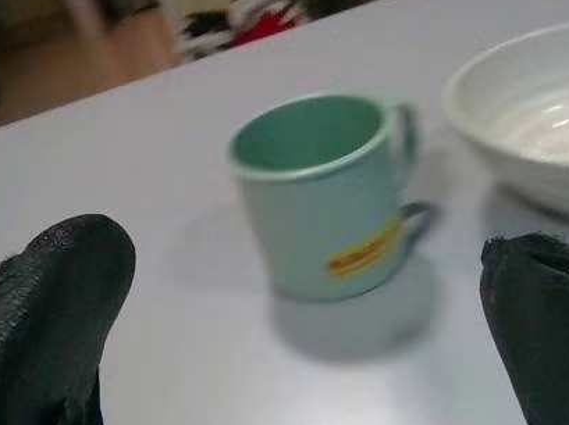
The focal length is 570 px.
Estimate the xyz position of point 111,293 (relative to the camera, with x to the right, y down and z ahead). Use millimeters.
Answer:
(-28, 13, 92)

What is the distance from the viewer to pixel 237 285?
1.026ft

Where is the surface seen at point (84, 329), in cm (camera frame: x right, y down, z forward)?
(-2.9, 1.7, 8.0)

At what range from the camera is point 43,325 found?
67mm

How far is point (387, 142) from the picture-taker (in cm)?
25.5

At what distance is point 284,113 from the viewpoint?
0.305 metres

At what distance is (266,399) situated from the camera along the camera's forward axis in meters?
0.248

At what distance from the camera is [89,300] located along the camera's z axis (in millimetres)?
81

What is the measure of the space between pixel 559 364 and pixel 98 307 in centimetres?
6.6

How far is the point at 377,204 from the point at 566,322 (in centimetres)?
18.6

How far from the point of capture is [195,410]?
25.2cm

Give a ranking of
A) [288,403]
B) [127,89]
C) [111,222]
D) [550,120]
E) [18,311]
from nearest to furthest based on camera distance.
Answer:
1. [18,311]
2. [111,222]
3. [288,403]
4. [550,120]
5. [127,89]

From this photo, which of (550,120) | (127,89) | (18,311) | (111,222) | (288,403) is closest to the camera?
(18,311)

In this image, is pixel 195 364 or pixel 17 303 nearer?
pixel 17 303

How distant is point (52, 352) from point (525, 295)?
6.8 cm

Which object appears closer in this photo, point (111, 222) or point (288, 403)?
point (111, 222)

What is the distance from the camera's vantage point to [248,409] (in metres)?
0.247

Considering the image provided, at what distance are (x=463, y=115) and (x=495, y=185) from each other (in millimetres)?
71

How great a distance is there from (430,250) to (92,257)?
24.0cm

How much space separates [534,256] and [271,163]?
0.229m

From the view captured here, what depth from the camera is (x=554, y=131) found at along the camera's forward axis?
0.329m

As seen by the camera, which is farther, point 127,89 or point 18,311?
point 127,89

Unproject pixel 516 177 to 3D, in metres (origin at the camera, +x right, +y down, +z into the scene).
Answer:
(0.103, -0.016, 0.257)
